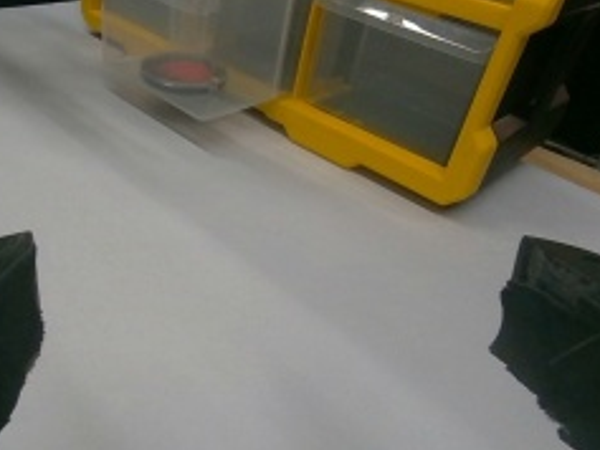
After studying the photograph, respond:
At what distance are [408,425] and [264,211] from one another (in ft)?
0.48

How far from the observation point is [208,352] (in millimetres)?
221

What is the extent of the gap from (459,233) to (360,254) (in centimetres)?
7.1

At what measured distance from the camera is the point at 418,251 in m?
0.32

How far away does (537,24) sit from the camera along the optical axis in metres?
0.28

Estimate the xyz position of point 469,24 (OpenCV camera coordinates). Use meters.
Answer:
(0.087, -0.106, 0.306)

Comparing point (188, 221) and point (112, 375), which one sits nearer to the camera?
point (112, 375)

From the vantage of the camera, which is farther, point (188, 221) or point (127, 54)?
point (127, 54)

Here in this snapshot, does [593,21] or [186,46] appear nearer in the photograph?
[186,46]

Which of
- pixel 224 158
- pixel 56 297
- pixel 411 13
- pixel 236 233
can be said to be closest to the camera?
pixel 56 297

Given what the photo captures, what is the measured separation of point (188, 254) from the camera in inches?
10.64

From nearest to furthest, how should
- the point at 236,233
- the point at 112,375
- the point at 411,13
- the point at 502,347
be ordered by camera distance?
the point at 502,347, the point at 112,375, the point at 236,233, the point at 411,13

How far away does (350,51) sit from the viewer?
359 millimetres

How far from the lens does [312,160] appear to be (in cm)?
37.9

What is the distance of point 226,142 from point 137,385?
21.3cm

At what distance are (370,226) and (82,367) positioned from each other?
0.18 meters

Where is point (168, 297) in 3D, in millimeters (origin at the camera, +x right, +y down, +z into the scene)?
(-59, 32, 242)

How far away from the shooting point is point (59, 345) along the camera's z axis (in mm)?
206

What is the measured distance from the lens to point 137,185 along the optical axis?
1.021ft

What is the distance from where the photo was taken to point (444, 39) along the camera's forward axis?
310 mm

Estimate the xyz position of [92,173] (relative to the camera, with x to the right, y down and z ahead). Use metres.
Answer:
(-0.123, -0.031, 0.313)

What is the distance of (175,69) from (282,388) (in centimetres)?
21.6

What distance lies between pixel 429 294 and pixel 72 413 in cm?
17.8
